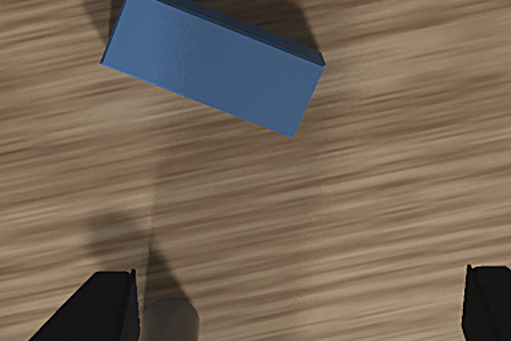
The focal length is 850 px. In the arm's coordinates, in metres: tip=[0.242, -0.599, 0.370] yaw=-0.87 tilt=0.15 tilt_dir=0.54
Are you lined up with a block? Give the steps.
Block: at (213, 57)
Spot straight below the gripper: (261, 4)
Offset right in the image ~ -0.026 m
Offset up in the image ~ -0.021 m
Image right, in the arm's axes = (cos(yaw), sin(yaw)) = (cos(-0.87), sin(-0.87)) = (0.645, -0.764)
Image up, in the arm's axes = (-sin(yaw), cos(yaw)) = (0.764, 0.645)
Move = offset right * image right + offset up * image up = -0.026 * (0.645, -0.764) + (-0.021) * (0.764, 0.645) = (-0.033, 0.006) m
Goal = tip + move = (0.242, -0.599) + (-0.033, 0.006) = (0.209, -0.593) m
Length of the move = sqrt((-0.033)**2 + 0.006**2) = 0.034 m
Lined up (within 0.02 m)? 0.034 >= 0.02, so no
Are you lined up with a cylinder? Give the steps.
Cylinder: at (168, 339)
Spot straight below the gripper: (261, 4)
Offset right in the image ~ -0.053 m
Offset up in the image ~ -0.174 m
Image right, in the arm's axes = (cos(yaw), sin(yaw)) = (cos(-0.87), sin(-0.87)) = (0.645, -0.764)
Image up, in the arm's axes = (-sin(yaw), cos(yaw)) = (0.764, 0.645)
Move = offset right * image right + offset up * image up = -0.053 * (0.645, -0.764) + (-0.174) * (0.764, 0.645) = (-0.167, -0.072) m
Goal = tip + move = (0.242, -0.599) + (-0.167, -0.072) = (0.075, -0.671) m
Length of the move = sqrt((-0.167)**2 + (-0.072)**2) = 0.182 m
Lined up (within 0.02 m)? 0.182 >= 0.02, so no
